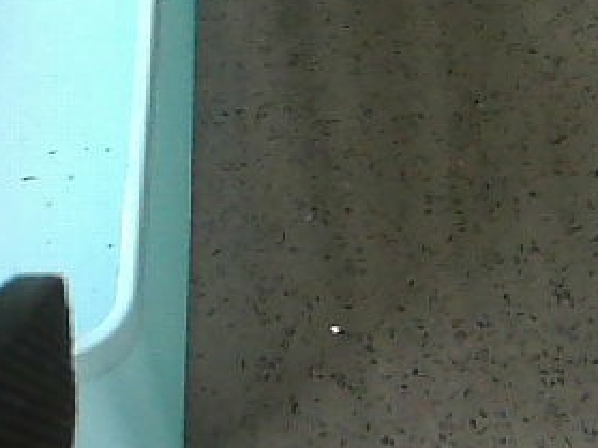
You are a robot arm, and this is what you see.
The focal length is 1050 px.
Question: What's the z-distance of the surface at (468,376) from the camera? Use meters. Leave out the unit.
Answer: 0.350

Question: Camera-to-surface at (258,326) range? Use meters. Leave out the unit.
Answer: 0.373

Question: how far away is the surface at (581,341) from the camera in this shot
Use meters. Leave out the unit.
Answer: 0.351

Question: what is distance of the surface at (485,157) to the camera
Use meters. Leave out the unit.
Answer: 0.403

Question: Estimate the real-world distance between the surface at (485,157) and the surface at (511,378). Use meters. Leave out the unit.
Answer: 0.093

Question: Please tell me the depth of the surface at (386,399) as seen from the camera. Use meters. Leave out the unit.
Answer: 0.349

